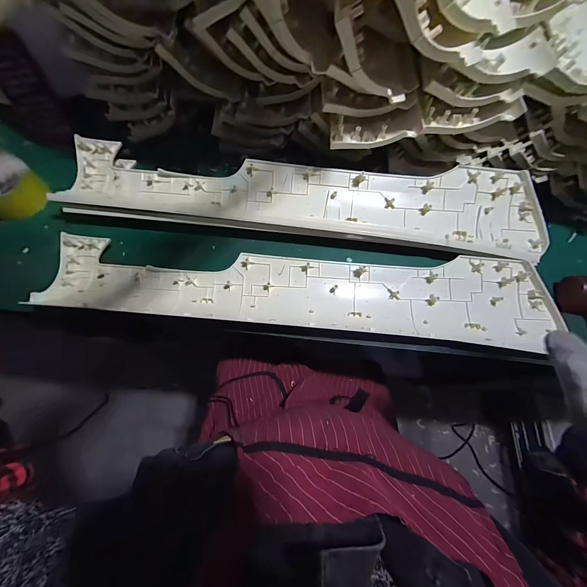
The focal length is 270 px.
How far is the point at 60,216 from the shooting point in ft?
1.583

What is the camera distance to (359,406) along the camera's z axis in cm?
56.5

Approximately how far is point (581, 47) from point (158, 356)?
4.014 feet

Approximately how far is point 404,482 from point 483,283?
0.362 metres

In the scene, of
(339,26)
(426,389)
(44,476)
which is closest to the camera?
(339,26)

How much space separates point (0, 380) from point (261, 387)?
0.649 meters

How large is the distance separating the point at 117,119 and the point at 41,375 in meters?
0.684

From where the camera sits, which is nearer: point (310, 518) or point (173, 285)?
point (310, 518)

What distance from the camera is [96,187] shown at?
1.601ft

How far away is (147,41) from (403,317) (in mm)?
582

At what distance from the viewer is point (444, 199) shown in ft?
1.568

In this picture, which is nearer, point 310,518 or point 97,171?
point 310,518

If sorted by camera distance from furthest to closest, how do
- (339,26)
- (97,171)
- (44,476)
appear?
(44,476) → (97,171) → (339,26)

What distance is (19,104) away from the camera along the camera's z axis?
483mm

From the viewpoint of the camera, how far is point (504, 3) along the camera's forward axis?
31.4 centimetres

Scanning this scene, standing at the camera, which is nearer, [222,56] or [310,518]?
[310,518]

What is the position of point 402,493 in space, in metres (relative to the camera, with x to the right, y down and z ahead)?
(0.095, 0.174, 0.233)

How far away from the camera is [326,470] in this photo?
0.230 m

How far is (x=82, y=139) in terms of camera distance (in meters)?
0.467

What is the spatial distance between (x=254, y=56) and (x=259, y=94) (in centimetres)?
7.1

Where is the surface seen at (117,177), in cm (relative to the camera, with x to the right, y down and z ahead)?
(-31.8, -21.0, 48.0)

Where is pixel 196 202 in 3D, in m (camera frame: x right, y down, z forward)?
(-0.169, -0.160, 0.466)

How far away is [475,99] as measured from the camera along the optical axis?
38.1cm
